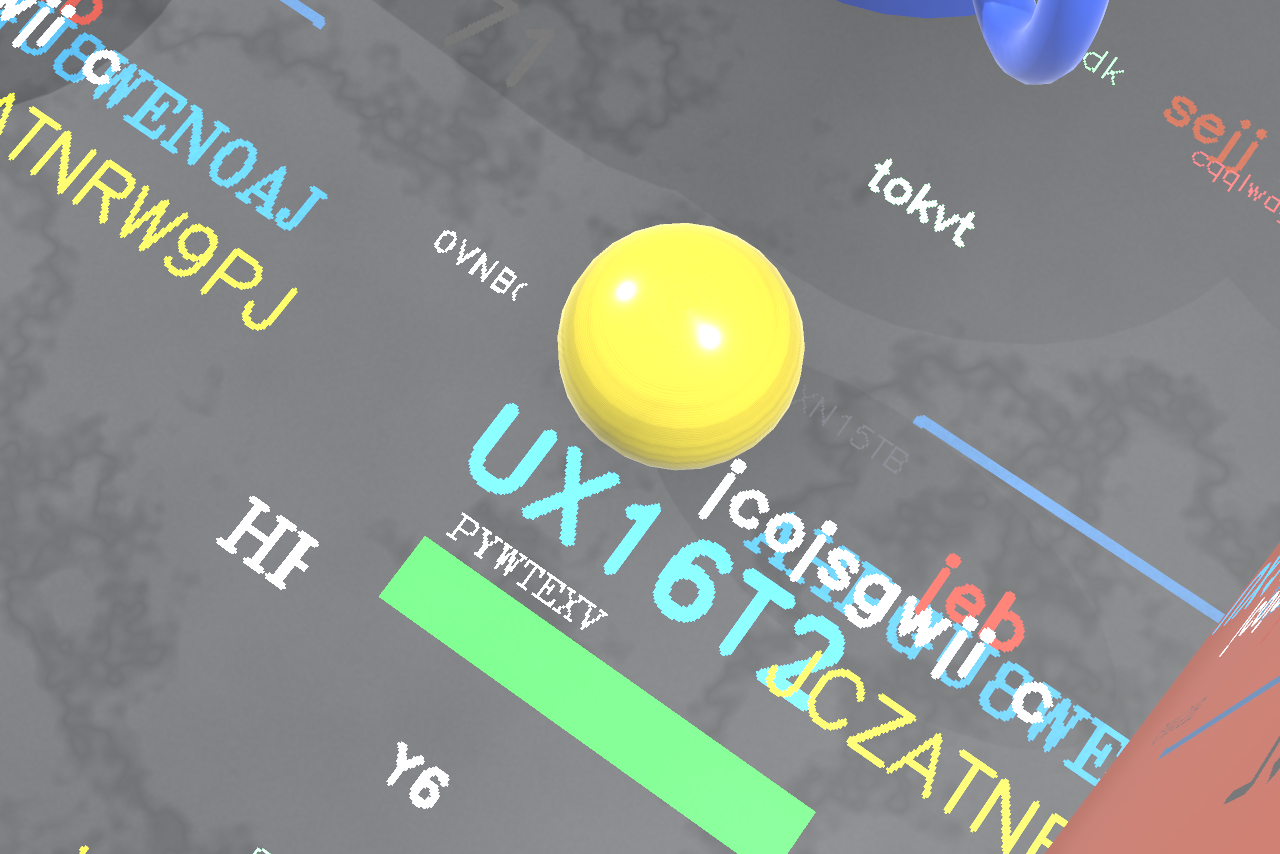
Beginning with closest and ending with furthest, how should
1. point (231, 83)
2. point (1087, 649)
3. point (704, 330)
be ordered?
point (704, 330) < point (1087, 649) < point (231, 83)

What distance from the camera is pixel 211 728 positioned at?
35.3 centimetres

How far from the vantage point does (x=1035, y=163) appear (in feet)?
1.255

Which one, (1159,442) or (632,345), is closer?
(632,345)

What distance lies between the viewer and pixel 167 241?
0.378 m

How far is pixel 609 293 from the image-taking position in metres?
0.337

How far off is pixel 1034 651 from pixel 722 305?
8.0 cm

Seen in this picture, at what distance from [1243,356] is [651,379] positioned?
109mm

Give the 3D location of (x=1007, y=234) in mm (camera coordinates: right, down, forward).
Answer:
(64, -34, 379)

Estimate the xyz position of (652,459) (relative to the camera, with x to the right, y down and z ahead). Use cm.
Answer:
(0.2, 0.5, 34.4)

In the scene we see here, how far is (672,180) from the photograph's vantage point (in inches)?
15.02

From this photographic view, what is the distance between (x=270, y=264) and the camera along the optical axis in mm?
377

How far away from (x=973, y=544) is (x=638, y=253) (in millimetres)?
76

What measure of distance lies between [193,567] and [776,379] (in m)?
0.103

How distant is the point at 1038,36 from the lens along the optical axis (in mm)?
326

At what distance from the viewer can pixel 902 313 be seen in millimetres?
374

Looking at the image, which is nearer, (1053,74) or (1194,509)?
(1053,74)

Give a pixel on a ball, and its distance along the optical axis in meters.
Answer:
[680,346], 0.331 meters
